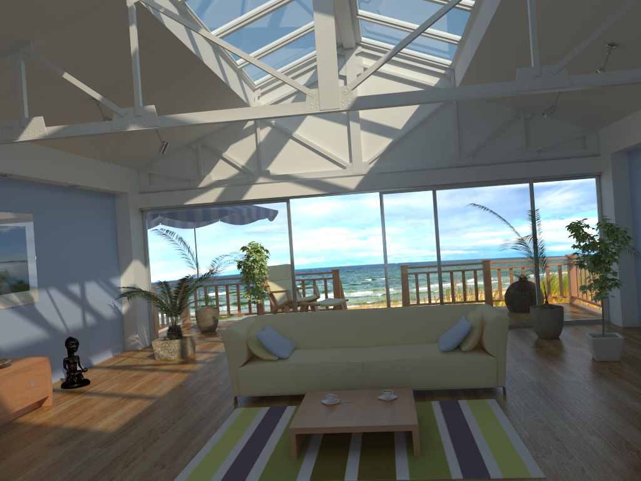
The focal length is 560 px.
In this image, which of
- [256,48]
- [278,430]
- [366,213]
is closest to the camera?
[278,430]

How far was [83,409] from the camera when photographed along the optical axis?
4940 mm

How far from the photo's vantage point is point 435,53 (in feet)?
23.9

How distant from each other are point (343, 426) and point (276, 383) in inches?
54.2

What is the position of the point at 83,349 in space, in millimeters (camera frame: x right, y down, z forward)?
(-2869, 1315, 6722)

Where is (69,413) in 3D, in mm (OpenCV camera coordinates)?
(-2206, 1514, 4873)

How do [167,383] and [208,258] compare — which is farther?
[208,258]

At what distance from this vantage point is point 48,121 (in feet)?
17.6

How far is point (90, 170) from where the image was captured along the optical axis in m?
6.78

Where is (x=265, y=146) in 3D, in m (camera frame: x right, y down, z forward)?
(-0.78, -1.34, 7.92)

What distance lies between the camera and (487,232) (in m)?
7.55

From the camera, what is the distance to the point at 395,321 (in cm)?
526

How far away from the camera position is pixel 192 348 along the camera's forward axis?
7.17 m

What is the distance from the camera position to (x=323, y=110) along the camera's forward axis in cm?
380

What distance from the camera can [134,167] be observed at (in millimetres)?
7887

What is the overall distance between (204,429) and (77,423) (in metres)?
1.18

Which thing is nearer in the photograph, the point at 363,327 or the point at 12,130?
the point at 12,130

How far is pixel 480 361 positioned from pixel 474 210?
3447 mm

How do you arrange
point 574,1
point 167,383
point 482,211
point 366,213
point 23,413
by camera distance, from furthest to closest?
point 366,213 → point 482,211 → point 167,383 → point 23,413 → point 574,1

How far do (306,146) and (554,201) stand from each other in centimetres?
347

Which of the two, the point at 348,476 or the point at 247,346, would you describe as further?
the point at 247,346

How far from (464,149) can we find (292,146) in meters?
2.38

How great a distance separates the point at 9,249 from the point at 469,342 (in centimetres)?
448
